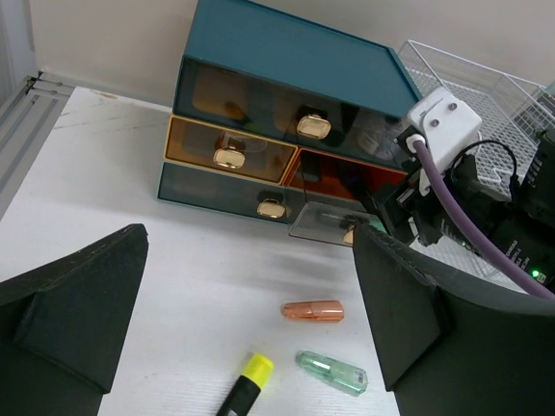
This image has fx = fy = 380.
Q: Which way — right or left — should the gripper move to back off from the brass drawer knob @ (x=313, y=126)?
A: left
Q: What's the sideways direction that gets the gripper in line with the teal drawer box @ (x=269, y=73)?
A: right
Q: Would a straight-line move of 20 cm from the gripper's fingertips be too short to reach the yellow cap @ (x=260, y=367)?
A: yes
Q: which way does the yellow cap @ (x=260, y=367) move in the image to get to the teal drawer box @ (x=269, y=73), up or down?
A: up
